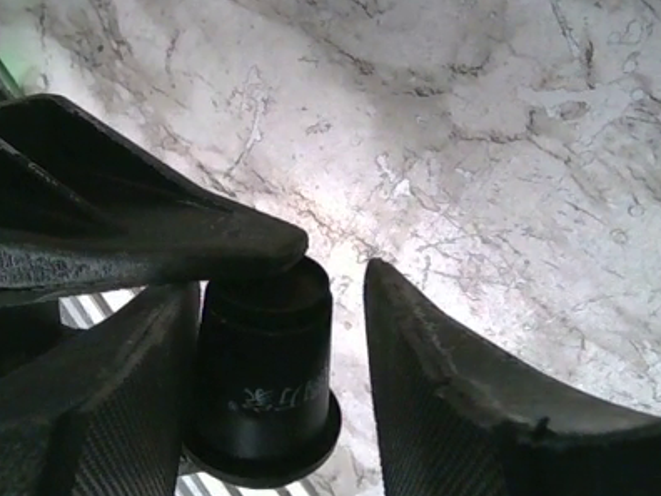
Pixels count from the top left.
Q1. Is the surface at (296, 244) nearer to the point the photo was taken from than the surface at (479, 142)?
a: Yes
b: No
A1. a

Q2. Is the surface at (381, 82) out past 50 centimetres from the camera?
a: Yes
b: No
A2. b

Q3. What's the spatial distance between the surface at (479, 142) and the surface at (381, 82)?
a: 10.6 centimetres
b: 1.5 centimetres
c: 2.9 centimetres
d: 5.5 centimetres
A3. d

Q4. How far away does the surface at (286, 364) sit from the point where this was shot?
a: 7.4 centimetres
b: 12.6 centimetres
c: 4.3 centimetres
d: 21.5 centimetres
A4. b

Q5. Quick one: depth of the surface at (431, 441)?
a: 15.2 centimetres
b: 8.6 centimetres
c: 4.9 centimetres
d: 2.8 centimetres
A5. b

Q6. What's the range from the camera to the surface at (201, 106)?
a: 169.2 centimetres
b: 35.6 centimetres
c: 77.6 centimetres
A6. b

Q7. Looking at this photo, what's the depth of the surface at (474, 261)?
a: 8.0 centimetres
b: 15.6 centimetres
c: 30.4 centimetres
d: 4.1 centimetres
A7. c

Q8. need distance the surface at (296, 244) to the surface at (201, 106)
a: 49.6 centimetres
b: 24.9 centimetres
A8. b

